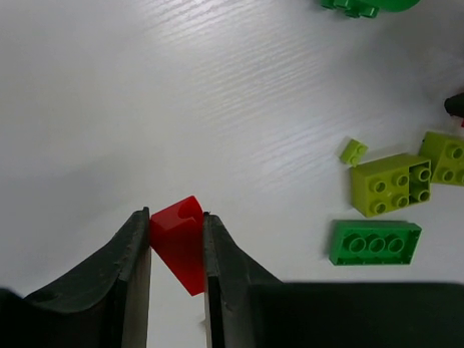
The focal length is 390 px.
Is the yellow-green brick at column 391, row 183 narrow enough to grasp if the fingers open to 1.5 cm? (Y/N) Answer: N.
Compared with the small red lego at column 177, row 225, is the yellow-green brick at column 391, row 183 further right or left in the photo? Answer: Right.
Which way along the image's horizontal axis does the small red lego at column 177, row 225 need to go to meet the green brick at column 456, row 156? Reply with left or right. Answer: Right.
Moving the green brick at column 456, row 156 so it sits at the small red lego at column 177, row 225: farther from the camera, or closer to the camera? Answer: Closer.
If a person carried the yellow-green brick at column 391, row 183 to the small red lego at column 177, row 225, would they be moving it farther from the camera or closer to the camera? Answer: Closer.
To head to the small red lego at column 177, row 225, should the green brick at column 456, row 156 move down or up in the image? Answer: Down.
